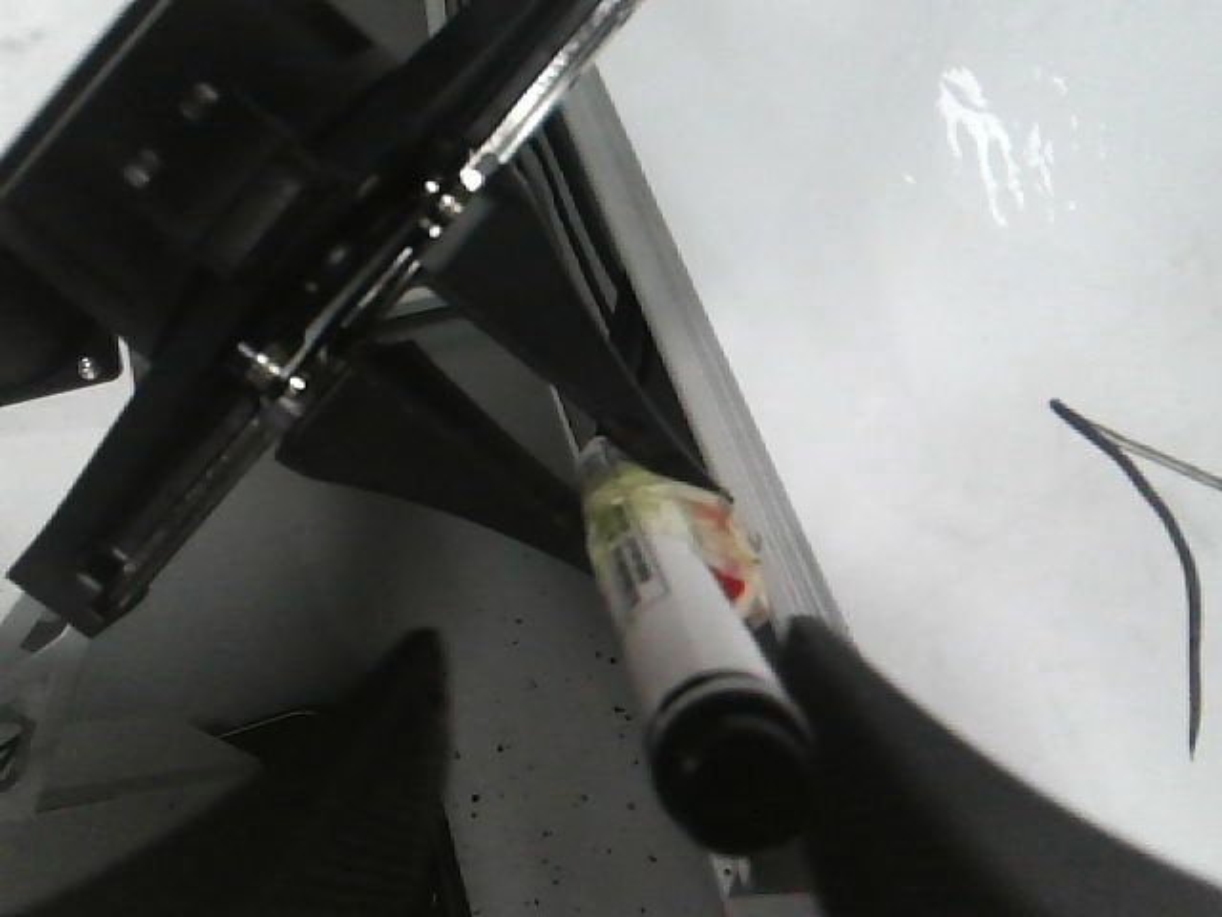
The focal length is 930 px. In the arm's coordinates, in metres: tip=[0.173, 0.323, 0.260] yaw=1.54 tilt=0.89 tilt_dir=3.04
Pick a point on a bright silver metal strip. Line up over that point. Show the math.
Bright silver metal strip: pixel (512, 121)
Spot straight below the gripper: (624, 692)
Error right in the picture ≈ -0.016 m
Error up in the picture ≈ 0.088 m
Picture right, in the arm's axes = (cos(yaw), sin(yaw)) = (cos(1.54), sin(1.54)) = (0.031, 1.000)
Picture up, in the arm's axes = (-sin(yaw), cos(yaw)) = (-1.000, 0.031)
Move = error right × picture right + error up × picture up = -0.016 × (0.031, 1.000) + 0.088 × (-1.000, 0.031) = (-0.088, -0.013) m
New position = tip + move = (0.173, 0.323) + (-0.088, -0.013) = (0.085, 0.310) m
Length of the move = √((-0.088)² + (-0.013)²) = 0.089 m
Already lined up (within 0.02 m)? 0.089 ≥ 0.02, so no
